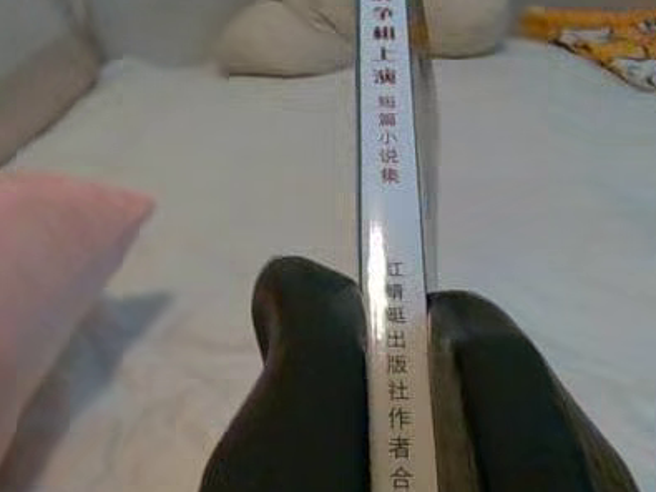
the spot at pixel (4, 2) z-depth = 92.7 cm.
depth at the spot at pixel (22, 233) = 32.2 cm.
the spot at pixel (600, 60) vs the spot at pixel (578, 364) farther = The spot at pixel (600, 60).
